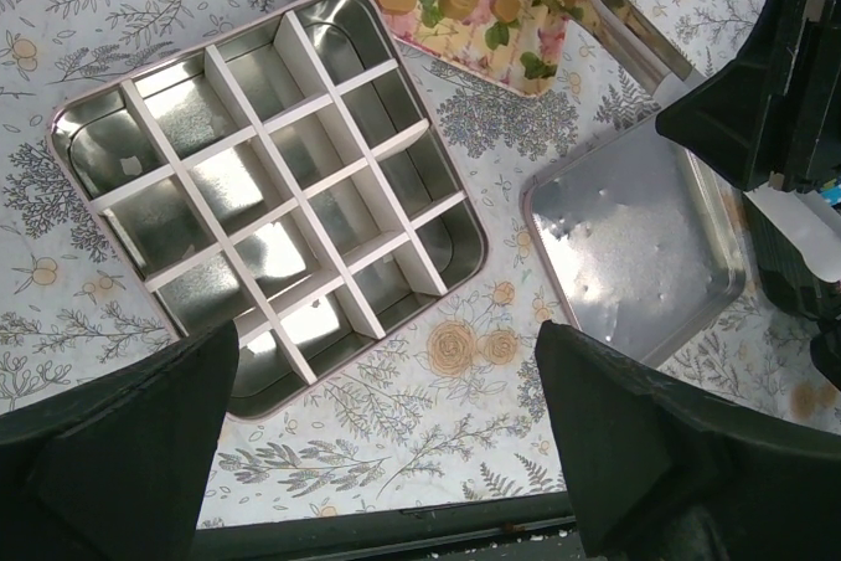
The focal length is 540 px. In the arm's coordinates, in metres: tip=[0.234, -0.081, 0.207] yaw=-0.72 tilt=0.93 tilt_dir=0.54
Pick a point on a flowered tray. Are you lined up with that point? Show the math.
Flowered tray: pixel (507, 52)
Spot straight below the gripper: (286, 301)
Error right in the image ≈ 0.167 m
Error up in the image ≈ 0.175 m
Image right, in the arm's axes = (cos(yaw), sin(yaw)) = (cos(-0.72), sin(-0.72)) = (0.752, -0.659)
Image up, in the arm's axes = (-sin(yaw), cos(yaw)) = (0.659, 0.752)
Move = error right * image right + error up * image up = 0.167 * (0.752, -0.659) + 0.175 * (0.659, 0.752) = (0.241, 0.022) m
Goal = tip + move = (0.234, -0.081) + (0.241, 0.022) = (0.475, -0.059) m
Distance to move = sqrt(0.241^2 + 0.022^2) = 0.242 m
Lined up (within 0.02 m)? 0.242 >= 0.02, so no
